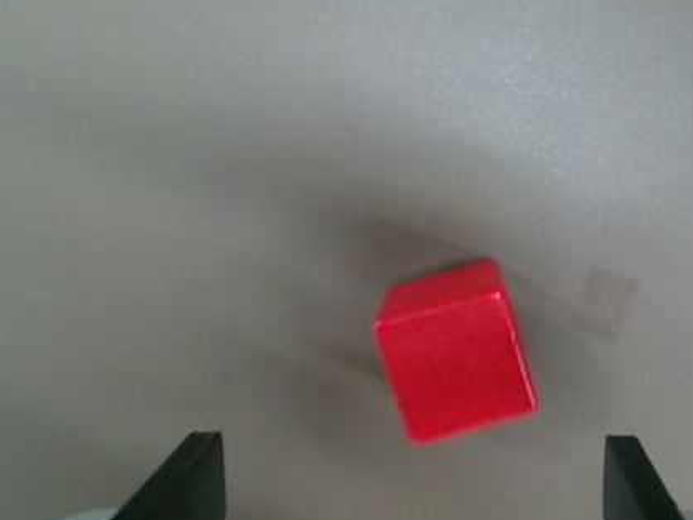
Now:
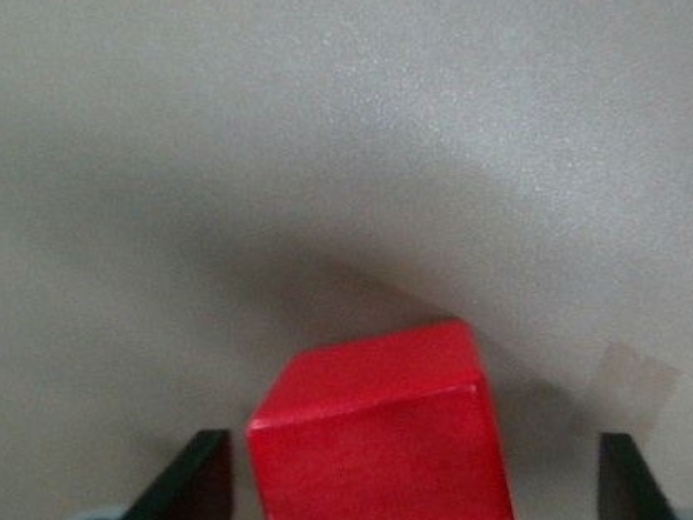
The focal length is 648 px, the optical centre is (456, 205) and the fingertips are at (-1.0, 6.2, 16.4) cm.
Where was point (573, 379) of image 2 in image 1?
[569, 292]
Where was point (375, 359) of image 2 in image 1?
[439, 281]
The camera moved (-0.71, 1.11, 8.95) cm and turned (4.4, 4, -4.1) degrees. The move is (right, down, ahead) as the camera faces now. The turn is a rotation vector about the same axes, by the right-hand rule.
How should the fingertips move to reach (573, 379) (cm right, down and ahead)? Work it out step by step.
Same point in image 1: (569, 292)
Lens distortion: small
Without the rotation = (569, 292) rotated by (-4.4, -4, 4.1) degrees = (516, 349)
Disparity in x = 516 - 573 = -57 px
Pixels from centre = 516 - 456 = 60 px
Depth = (focal length * move right - pixels from centre * move ahead) / disparity = (648 * (-0.71) - 60 * 8.95) / (-57) = (-460.08 - 537) / (-57) = -997.08 / (-57) = 17.5 cm
Right of the camera = (x - centre x) * depth / focal length = (573 - 456) * 17.5 / 648 = 3.2 cm
Down from the camera = (y - centre y) * depth / focal length = (379 - 205) * 17.5 / 648 = 4.7 cm
Offset = (right, down, depth) - fingertips = (3.2, 4.7, 17.5) - (-1.0, 6.2, 16.4) = (4.2, -1.5, 1.1) cm
Between the fingers? maybe
